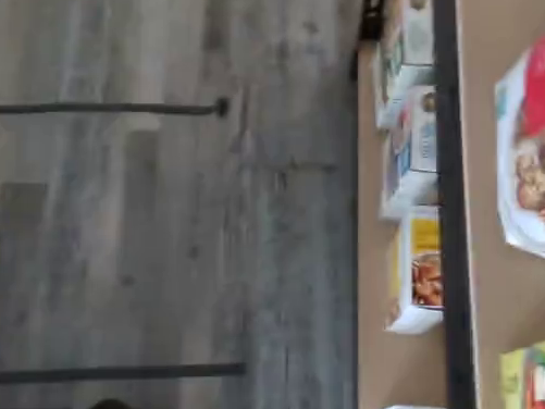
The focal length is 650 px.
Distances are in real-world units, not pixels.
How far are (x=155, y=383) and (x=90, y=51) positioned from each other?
0.63 metres

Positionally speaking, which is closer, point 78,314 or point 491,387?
point 491,387

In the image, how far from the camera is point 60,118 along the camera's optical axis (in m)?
1.21

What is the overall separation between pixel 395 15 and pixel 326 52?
0.29m

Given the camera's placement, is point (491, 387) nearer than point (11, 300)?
Yes

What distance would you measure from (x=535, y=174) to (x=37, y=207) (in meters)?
0.99

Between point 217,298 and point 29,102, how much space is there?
0.51 m

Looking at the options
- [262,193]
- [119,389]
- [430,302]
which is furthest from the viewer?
[262,193]

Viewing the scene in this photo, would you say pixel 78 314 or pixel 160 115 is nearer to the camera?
pixel 78 314

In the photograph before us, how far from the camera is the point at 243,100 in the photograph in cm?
120.8

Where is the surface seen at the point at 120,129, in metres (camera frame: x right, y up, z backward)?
(-0.272, 0.132, -1.196)

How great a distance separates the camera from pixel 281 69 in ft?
4.04

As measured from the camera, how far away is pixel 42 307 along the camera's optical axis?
1081 millimetres

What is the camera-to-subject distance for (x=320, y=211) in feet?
3.69

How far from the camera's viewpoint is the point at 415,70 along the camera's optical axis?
0.89 m

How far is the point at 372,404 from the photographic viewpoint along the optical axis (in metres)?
0.94

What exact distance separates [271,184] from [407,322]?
377 millimetres

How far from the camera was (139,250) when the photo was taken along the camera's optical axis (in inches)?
43.71

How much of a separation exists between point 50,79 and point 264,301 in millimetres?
577

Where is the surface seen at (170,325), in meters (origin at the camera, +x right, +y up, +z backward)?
(-0.166, -0.196, -1.061)

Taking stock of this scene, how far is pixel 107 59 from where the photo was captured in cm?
125.2

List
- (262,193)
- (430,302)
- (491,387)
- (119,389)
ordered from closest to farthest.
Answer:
(491,387) < (430,302) < (119,389) < (262,193)

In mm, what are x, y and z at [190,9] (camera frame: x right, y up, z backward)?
(-155, 372, -1287)
